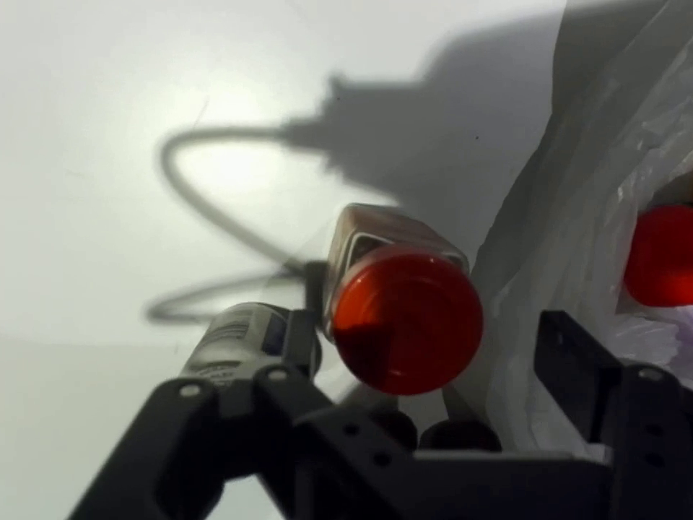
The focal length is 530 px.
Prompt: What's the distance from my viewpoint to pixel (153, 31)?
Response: 9.1 inches.

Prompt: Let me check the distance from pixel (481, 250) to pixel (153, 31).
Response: 7.1 inches.

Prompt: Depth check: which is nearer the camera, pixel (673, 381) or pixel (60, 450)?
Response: Pixel (673, 381).

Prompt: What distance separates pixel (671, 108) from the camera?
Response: 8.7 inches.

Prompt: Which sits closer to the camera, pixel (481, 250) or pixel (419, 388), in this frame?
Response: Pixel (419, 388).

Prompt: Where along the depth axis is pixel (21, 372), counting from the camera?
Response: 10.5 inches.

